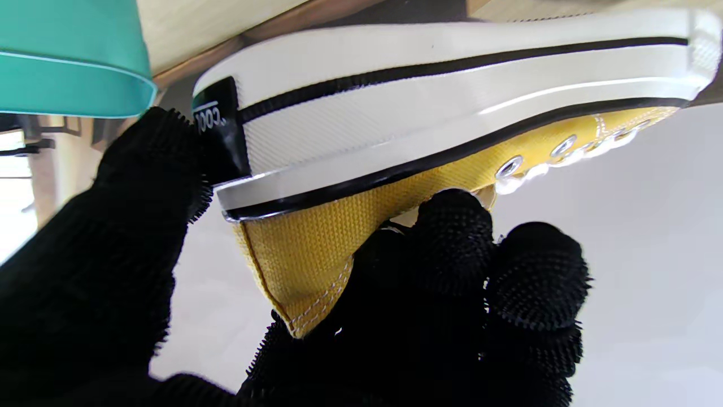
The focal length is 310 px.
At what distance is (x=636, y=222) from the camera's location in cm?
26.4

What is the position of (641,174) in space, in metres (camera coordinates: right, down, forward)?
(0.247, -0.036, 0.260)

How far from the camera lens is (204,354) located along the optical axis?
0.614 m

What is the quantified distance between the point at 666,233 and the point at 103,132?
0.848 meters

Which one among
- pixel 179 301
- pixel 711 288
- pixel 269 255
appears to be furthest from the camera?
pixel 179 301

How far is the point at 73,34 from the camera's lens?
0.239 meters

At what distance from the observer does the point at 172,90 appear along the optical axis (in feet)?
1.910

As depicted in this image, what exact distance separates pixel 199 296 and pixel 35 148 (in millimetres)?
454

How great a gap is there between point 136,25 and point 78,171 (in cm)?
51.9

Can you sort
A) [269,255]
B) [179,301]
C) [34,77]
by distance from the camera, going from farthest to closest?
[179,301] > [34,77] > [269,255]

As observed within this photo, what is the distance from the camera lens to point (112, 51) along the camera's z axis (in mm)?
260

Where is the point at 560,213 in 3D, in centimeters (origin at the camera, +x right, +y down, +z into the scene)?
(19.9, -0.2, 29.5)

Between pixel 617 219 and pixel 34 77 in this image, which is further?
pixel 34 77

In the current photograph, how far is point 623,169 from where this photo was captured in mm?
267

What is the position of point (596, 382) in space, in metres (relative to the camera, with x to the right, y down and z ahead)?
(0.226, 0.154, 0.283)

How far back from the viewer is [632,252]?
266mm

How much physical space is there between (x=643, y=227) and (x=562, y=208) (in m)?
0.061

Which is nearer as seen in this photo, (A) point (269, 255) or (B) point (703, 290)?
(A) point (269, 255)

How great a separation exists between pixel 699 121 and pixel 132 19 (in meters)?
0.487

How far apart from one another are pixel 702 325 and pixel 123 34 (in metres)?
0.544

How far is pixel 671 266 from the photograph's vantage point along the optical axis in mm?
253

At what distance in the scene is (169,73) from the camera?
57.5cm

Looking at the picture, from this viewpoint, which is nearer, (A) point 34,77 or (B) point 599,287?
(B) point 599,287
